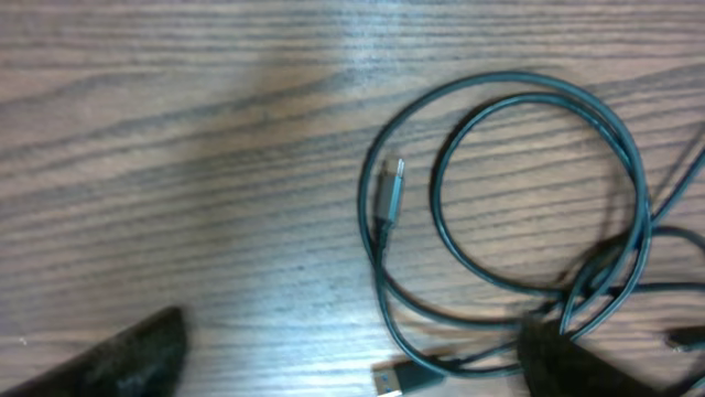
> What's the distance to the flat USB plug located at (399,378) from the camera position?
0.200 m
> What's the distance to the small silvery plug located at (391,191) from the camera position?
0.163 m
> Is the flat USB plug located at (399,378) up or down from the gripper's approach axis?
down
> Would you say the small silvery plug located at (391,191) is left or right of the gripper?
right
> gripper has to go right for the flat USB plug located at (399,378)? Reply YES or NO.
YES
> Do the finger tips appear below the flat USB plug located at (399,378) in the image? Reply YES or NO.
NO
